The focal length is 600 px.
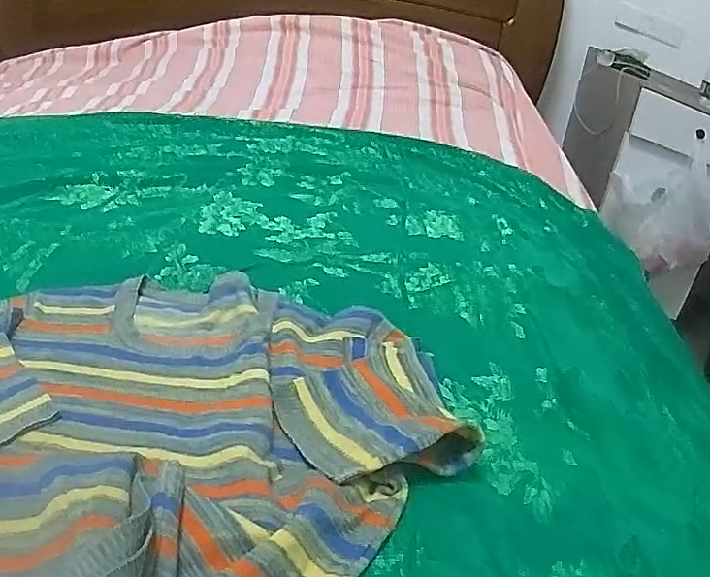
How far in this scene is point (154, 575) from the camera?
24.4 cm

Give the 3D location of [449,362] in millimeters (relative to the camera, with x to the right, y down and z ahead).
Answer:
(77, 59, 482)

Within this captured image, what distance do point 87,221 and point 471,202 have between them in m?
0.512

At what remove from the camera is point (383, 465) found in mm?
358

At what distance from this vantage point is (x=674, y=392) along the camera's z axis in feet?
1.674

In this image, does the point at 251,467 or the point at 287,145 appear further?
the point at 287,145

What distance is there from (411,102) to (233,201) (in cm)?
83.0

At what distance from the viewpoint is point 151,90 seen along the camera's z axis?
1380 mm

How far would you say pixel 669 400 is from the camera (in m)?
0.491

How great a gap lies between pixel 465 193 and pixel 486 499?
1.998ft

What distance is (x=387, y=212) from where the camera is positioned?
29.94 inches

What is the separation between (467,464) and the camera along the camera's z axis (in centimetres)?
37.0

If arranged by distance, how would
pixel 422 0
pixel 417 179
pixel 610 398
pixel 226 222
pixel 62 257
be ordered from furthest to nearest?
pixel 422 0
pixel 417 179
pixel 226 222
pixel 62 257
pixel 610 398

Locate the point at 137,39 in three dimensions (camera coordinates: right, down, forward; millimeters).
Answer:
(-635, -795, 1632)

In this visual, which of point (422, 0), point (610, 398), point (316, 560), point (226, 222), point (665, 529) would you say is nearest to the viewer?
point (316, 560)

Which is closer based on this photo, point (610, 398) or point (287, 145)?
point (610, 398)

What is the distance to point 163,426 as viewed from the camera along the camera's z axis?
365mm

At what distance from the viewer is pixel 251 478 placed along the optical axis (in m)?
0.329

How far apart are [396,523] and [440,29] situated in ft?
5.342

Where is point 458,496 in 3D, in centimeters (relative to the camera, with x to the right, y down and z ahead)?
(6.5, 12.7, 35.1)

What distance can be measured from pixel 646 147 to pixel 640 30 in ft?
2.127

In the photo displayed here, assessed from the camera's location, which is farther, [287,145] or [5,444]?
[287,145]

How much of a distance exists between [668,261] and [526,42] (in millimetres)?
813
